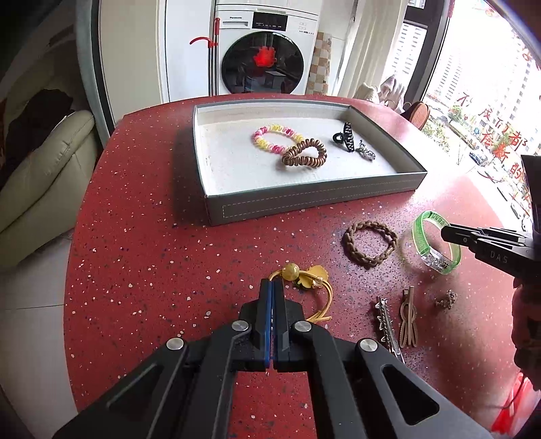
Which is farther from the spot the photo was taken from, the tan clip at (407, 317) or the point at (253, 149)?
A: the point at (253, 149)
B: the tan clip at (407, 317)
A

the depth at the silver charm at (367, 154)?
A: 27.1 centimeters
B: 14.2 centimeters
A

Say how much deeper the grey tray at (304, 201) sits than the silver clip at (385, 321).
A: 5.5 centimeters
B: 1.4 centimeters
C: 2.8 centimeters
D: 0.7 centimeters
A

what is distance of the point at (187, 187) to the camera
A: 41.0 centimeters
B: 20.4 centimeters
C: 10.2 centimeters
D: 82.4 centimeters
B

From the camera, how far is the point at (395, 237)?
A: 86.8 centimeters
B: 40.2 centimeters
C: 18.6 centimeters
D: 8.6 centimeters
C

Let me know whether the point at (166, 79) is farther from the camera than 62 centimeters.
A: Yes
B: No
A

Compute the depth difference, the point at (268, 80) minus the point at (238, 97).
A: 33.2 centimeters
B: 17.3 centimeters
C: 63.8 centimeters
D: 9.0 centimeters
C

